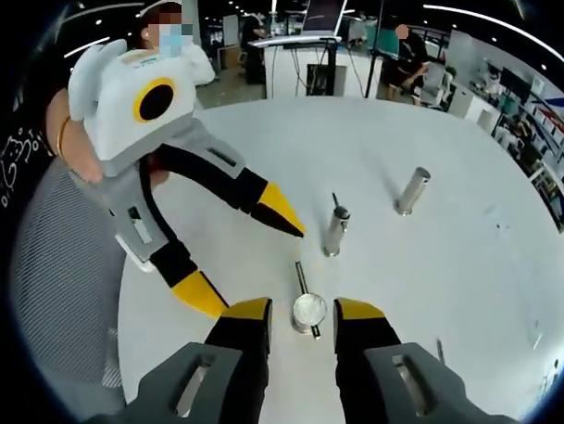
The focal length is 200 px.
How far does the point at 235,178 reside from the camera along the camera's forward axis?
139 mm

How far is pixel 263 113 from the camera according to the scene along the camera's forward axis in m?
0.405

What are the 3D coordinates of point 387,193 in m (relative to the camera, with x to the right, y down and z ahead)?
(0.143, -0.026, 0.240)

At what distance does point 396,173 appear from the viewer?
0.264m

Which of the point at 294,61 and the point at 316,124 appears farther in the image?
the point at 294,61

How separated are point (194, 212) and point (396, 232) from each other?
24.9 cm

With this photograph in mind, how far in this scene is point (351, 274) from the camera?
0.177m

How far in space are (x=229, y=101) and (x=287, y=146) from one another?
263.5 centimetres

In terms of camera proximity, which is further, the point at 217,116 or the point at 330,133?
the point at 217,116

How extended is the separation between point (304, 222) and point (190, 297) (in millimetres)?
148

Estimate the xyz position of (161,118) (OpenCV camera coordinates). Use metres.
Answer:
(-0.072, -0.055, 0.091)

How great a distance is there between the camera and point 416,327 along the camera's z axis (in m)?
0.132

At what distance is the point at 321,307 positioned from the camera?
0.335ft

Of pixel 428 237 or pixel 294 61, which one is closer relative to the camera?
pixel 428 237

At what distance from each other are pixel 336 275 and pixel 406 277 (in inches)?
3.03

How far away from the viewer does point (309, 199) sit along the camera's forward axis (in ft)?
0.785

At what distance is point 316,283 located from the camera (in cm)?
17.5
